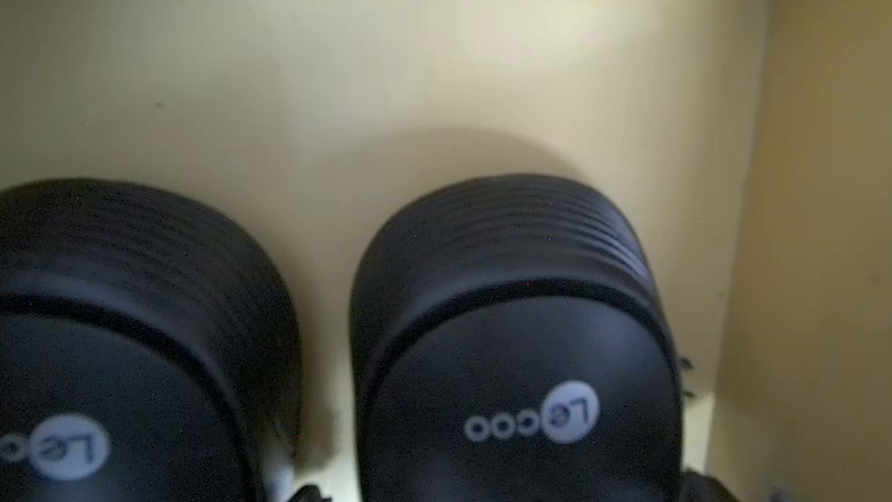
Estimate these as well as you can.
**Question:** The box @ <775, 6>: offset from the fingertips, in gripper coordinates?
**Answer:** You'd move 5.1 cm to the right, 8.1 cm up and 3.8 cm forward.

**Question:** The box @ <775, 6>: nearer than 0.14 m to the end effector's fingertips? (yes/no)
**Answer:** yes

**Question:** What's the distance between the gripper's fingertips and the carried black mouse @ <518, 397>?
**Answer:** It measures 3.0 cm.

